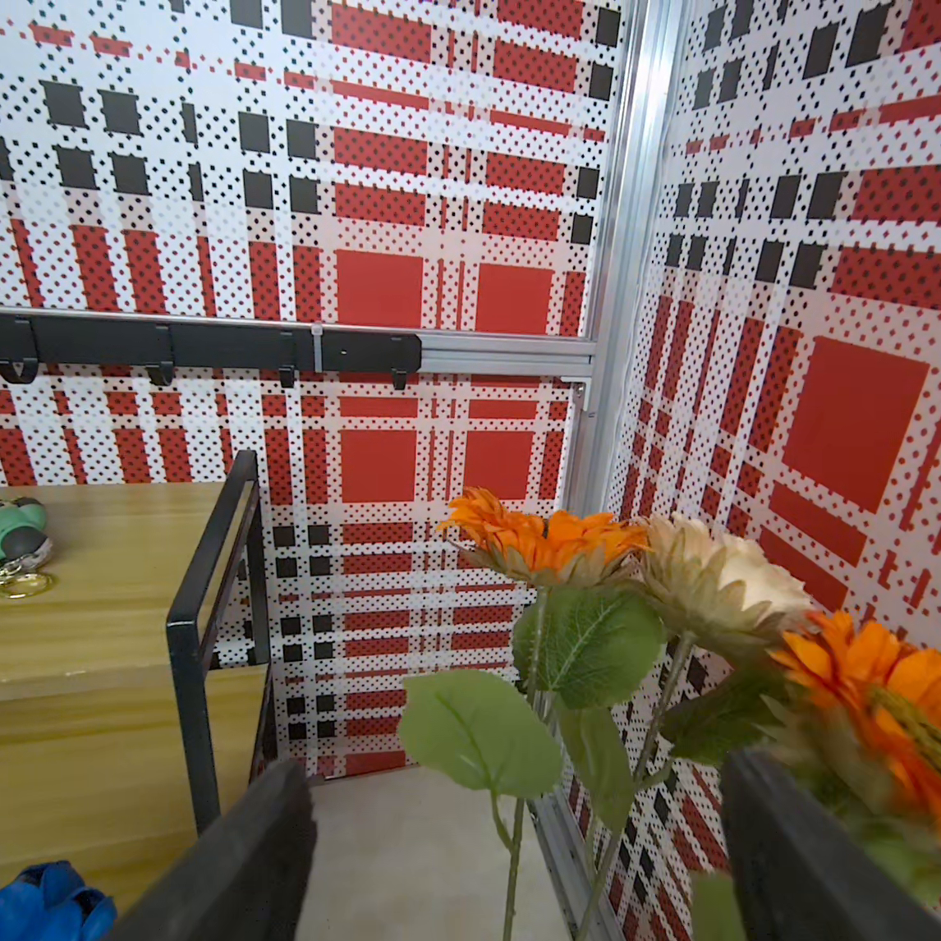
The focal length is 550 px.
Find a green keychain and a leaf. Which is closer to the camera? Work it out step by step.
Green keychain: at (6, 548), depth ≈ 30.2 cm
Leaf: at (471, 730), depth ≈ 25.0 cm
Compare the depths: 25.0 < 30.2
Answer: leaf
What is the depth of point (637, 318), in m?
0.49
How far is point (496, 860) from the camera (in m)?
0.55
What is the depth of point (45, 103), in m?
0.35
